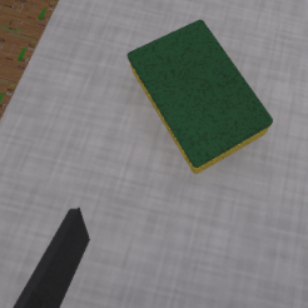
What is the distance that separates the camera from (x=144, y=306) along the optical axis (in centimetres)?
20.9

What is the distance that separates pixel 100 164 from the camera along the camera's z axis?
237 mm

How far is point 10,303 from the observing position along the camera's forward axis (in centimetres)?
22.0

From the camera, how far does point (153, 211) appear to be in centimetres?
22.4

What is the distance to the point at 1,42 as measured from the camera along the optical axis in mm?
1294

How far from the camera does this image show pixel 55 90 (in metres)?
0.258

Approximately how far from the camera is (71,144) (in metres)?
0.244
